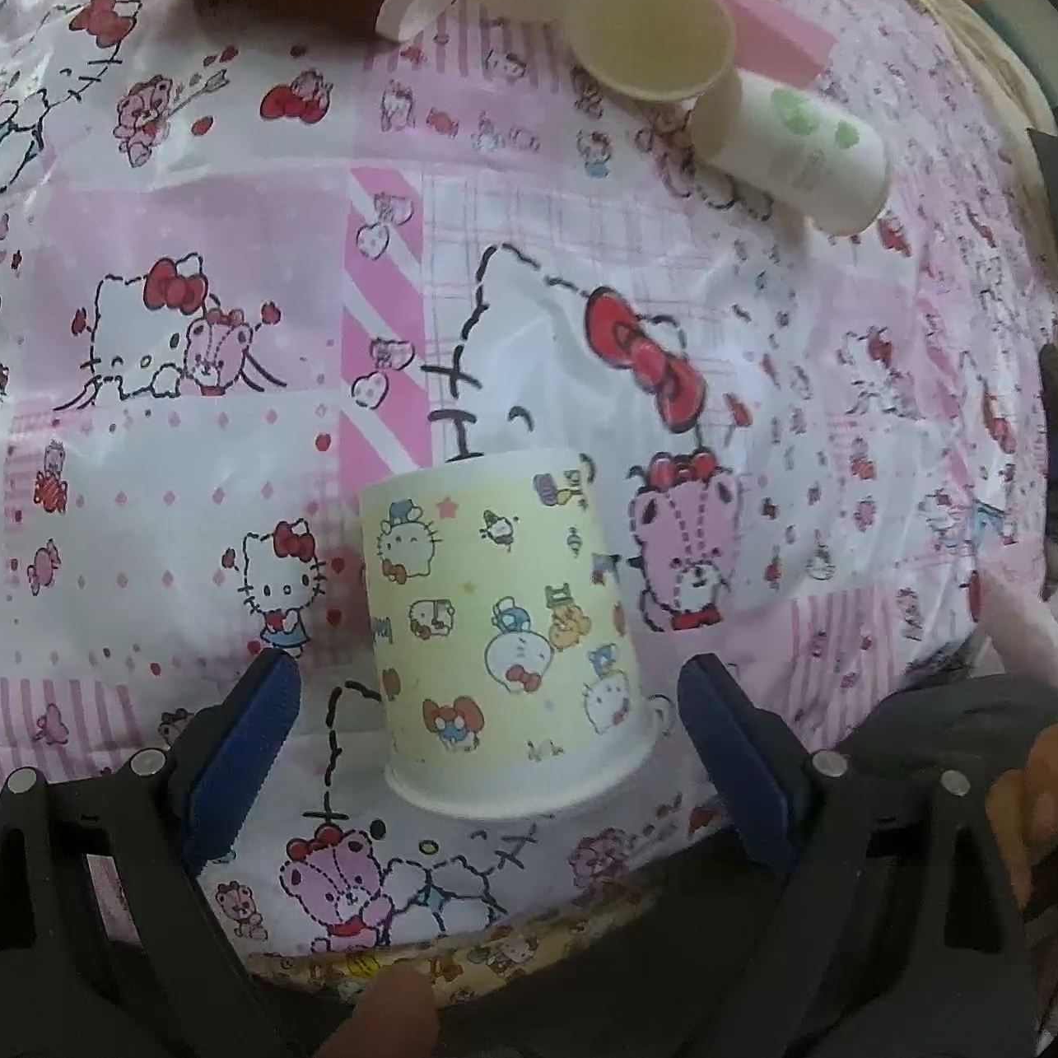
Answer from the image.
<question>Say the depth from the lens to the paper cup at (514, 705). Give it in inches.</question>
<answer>3.7 in</answer>
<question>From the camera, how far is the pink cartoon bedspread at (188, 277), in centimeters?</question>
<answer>13.1 cm</answer>
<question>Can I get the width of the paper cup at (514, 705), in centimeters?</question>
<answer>5.6 cm</answer>
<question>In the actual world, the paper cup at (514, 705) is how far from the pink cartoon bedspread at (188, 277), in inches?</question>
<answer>6.2 in</answer>
